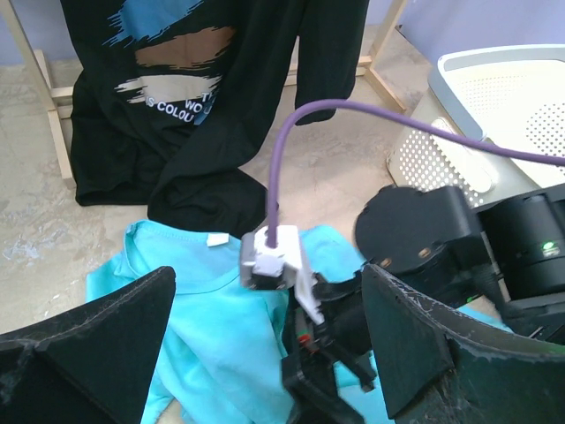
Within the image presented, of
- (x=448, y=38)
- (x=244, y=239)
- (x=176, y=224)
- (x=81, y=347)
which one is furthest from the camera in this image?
(x=448, y=38)

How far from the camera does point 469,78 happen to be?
20.95 inches

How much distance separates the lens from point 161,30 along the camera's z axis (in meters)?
0.42

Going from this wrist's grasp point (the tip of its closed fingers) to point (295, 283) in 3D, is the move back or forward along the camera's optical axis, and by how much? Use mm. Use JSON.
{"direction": "forward", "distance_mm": 95}

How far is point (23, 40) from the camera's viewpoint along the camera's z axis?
40.1 centimetres

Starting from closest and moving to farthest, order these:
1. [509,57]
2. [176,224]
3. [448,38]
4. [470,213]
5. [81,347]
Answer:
1. [81,347]
2. [470,213]
3. [176,224]
4. [509,57]
5. [448,38]

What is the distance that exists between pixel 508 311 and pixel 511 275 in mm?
24

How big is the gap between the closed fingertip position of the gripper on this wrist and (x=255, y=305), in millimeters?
239

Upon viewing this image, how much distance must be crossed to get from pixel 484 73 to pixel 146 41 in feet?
1.67

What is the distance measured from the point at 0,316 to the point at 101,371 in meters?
0.38

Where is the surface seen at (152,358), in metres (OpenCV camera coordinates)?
(-0.048, 0.051, 0.121)

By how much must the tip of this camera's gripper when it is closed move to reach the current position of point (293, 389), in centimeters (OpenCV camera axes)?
(1.3, 9.0, 7.5)

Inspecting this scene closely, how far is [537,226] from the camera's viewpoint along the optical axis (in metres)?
0.22

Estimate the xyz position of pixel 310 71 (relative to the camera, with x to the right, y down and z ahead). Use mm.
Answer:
(25, -153, 366)

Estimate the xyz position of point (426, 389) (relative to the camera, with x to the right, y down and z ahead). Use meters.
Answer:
(0.034, 0.043, 0.083)

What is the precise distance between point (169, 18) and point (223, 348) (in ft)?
1.26

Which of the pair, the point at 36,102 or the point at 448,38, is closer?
the point at 36,102

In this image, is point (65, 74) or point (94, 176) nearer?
point (94, 176)

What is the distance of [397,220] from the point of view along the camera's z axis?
0.20 metres

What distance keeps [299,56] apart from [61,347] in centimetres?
36.2

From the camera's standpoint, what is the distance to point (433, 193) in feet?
0.65

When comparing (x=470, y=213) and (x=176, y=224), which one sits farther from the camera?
(x=176, y=224)

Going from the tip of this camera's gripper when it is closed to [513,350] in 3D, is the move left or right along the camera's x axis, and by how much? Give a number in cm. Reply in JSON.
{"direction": "right", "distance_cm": 4.6}

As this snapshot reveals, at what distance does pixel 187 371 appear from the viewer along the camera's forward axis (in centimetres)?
35.2

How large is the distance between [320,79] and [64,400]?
0.36 m

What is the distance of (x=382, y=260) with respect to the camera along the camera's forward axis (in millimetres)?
197

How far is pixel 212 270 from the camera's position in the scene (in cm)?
38.2
